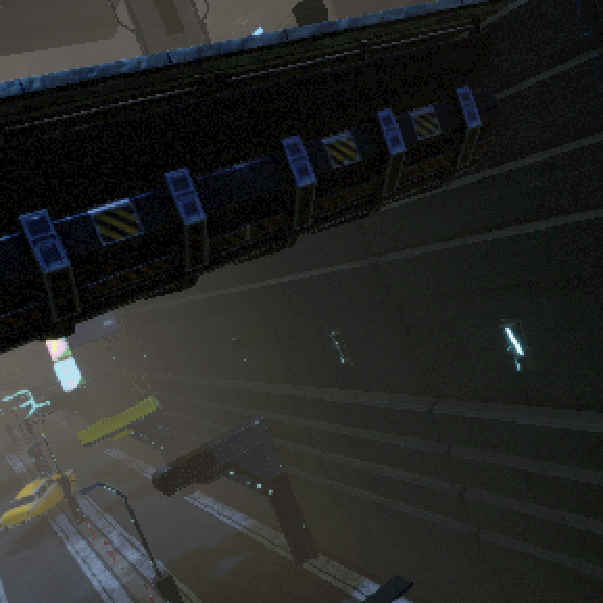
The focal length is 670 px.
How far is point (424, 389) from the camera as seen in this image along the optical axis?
13.4 metres

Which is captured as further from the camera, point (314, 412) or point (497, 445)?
point (314, 412)

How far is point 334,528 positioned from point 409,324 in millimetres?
9889

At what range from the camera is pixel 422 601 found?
56.4ft

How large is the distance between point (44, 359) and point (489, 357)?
5746 cm

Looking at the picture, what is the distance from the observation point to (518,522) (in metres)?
12.1

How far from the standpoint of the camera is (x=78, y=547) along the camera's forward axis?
31.5 metres

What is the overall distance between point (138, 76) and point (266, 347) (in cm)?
1355

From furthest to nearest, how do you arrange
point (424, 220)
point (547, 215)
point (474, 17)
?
point (424, 220) > point (547, 215) > point (474, 17)

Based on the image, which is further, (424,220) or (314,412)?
(314,412)

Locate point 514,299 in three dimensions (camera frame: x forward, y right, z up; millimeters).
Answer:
(10293, 3413, 31)

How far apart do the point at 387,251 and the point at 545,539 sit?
19.5ft

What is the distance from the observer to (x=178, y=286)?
760cm

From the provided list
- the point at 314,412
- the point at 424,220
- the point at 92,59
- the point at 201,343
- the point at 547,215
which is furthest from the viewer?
the point at 92,59

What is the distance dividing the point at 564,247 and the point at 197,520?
78.0 feet

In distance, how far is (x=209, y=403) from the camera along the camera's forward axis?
2582cm

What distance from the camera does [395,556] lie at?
17567 mm

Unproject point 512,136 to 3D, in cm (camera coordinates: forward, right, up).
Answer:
(885, 292, 226)

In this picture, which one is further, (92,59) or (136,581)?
(92,59)

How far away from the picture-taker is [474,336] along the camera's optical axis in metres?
11.5

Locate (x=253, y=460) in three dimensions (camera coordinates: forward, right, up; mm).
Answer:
(20934, -1361, -4879)

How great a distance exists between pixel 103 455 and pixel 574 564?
132 ft

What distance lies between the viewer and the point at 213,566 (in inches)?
950
